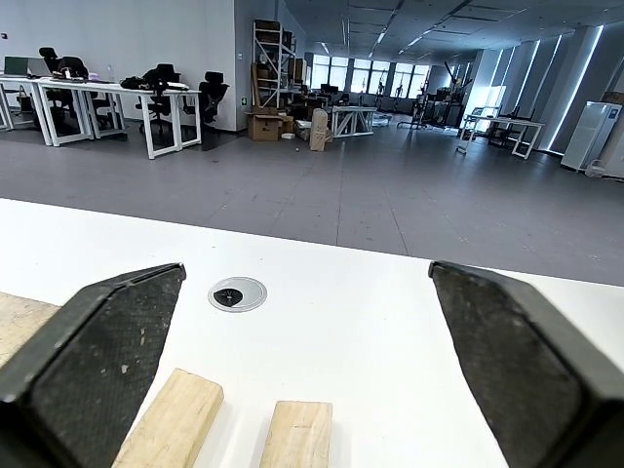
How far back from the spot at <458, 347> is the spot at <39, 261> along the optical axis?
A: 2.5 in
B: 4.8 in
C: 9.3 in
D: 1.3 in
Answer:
C
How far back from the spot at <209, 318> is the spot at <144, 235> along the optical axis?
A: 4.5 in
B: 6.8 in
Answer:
A
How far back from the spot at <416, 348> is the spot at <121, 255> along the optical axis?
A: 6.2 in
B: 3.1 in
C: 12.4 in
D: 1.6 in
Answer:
B
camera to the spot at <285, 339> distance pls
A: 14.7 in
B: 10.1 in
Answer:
B
